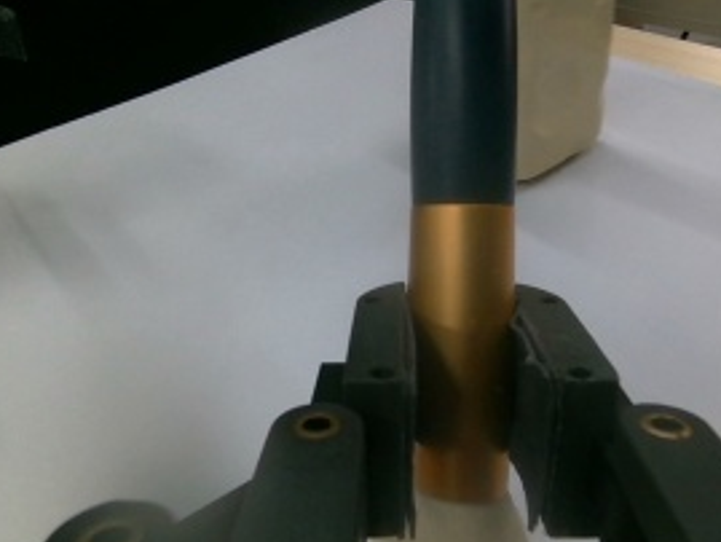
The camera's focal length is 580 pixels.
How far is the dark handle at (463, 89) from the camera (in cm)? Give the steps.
Physical size ≈ 1.4 cm
Edges: (411, 89), (515, 89)
Size in the image = 515 - 411 = 104 px
Distance from the camera = focal length × physical size / size in the image = 580 × 1.4 / 104 = 7.8 cm
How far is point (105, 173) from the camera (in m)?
0.415
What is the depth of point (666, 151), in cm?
33.4
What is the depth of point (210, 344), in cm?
27.3
